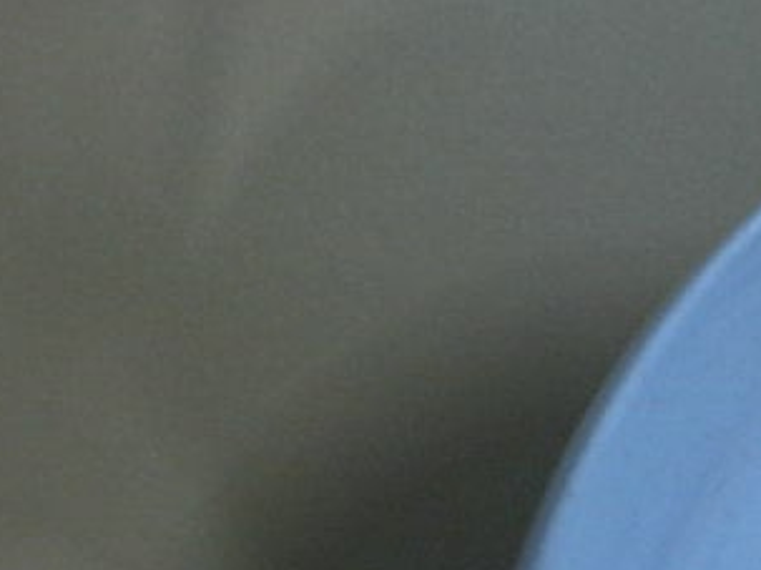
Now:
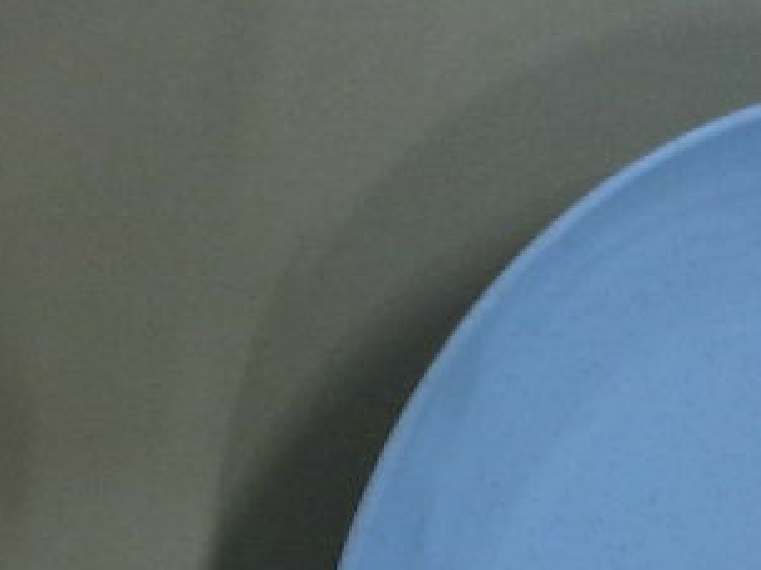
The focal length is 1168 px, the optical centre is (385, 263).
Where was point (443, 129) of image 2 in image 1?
[504, 369]
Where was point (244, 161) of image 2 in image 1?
[324, 416]
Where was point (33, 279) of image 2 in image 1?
[137, 541]
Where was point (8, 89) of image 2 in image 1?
[111, 368]
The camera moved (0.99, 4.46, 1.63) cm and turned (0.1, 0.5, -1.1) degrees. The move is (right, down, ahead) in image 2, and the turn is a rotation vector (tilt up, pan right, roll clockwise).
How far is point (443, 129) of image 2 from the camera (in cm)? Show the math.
Same point in image 1: (504, 369)
Lens distortion: small
Corrected for the turn = (504, 369) rotated by (-0.1, -0.5, 1.1) degrees = (492, 373)
Shift in y = 373 - 129 = 244 px
Pixels from centre = 373 - 263 = 110 px
Depth = (focal length * move down - pixels from centre * move ahead) / shift = (1168 * 4.46 - 110 * 1.63) / 244 = (5209.28 - 179.3) / 244 = 5029.98 / 244 = 20.6 cm
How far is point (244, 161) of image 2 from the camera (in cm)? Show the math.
Same point in image 1: (324, 416)
Lens distortion: small
Corrected for the turn = (324, 416) rotated by (-0.1, -0.5, 1.1) degrees = (311, 417)
Shift in y = 417 - 161 = 256 px
Pixels from centre = 417 - 263 = 154 px
Depth = (focal length * move down - pixels from centre * move ahead) / shift = (1168 * 4.46 - 154 * 1.63) / 256 = (5209.28 - 251.02) / 256 = 4958.26 / 256 = 19.4 cm
